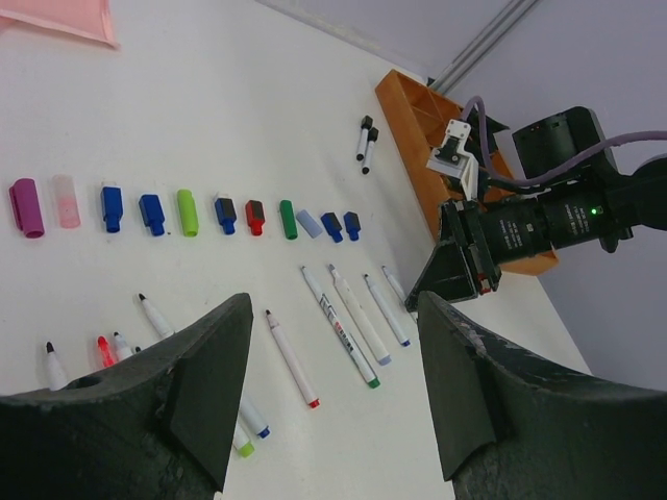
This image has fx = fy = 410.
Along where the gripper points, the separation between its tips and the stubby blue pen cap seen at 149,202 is 15.3 centimeters.
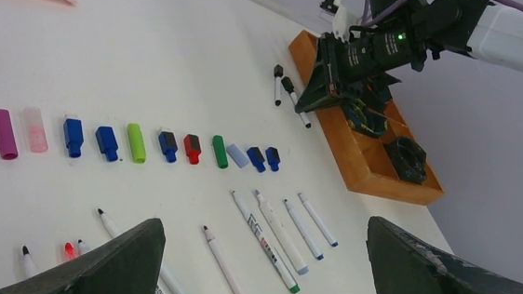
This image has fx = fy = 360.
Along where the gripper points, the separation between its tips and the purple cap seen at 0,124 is 13.2 centimeters.
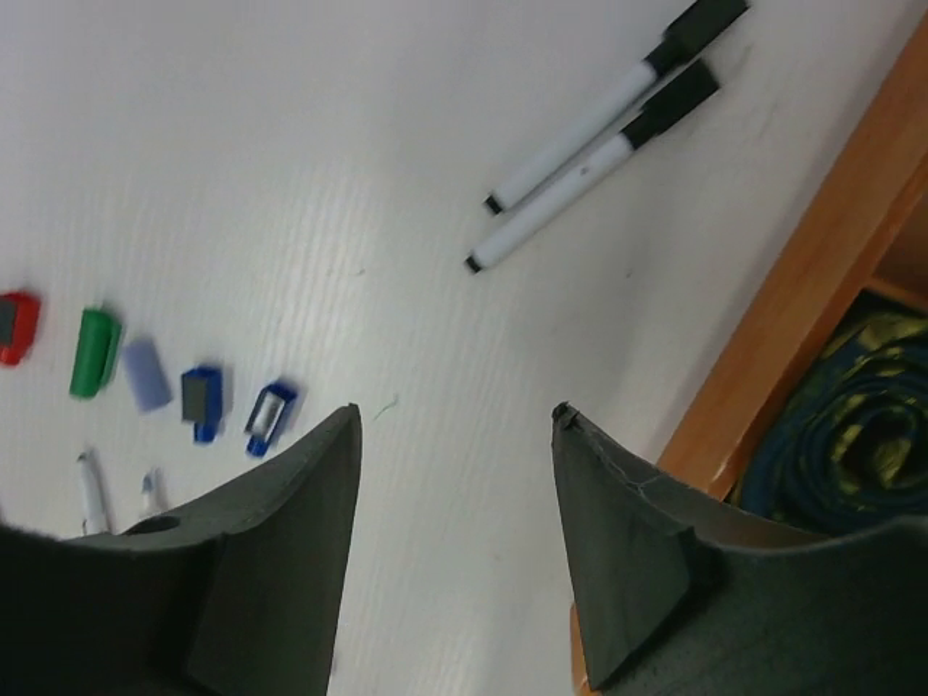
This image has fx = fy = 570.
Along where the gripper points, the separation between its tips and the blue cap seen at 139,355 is 7.3 centimeters.
